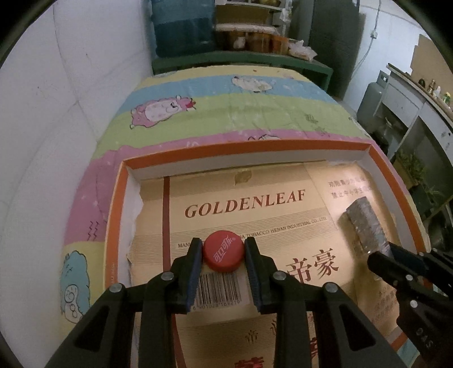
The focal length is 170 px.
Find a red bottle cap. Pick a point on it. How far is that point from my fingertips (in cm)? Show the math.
Where the fingertips would meet: pixel (224, 242), depth ≈ 13.1 cm
Red bottle cap: pixel (224, 250), depth ≈ 11.2 cm
Ahead = object depth − fingertip depth = 11.2 − 13.1 = -1.9 cm
Right of the fingertips ≈ 0.0 cm
Down from the fingertips ≈ 0.1 cm
Straight-line distance = √(ahead² + right² + down²) = √((-1.9)² + 0.0² + 0.1²) = 1.9 cm
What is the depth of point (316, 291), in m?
0.065
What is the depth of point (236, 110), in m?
0.244
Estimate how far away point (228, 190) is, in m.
0.158
